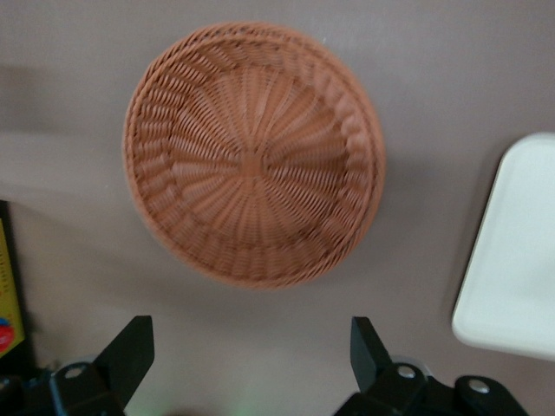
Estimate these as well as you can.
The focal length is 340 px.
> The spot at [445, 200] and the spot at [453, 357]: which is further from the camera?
the spot at [453, 357]
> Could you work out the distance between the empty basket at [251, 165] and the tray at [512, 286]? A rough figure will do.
~352 mm
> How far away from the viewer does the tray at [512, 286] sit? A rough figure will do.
~408 mm
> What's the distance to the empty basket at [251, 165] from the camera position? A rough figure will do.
~416 mm
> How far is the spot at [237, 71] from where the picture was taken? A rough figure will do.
~377 mm
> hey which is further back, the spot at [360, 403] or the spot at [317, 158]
the spot at [317, 158]
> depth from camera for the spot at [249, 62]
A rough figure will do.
~367 mm
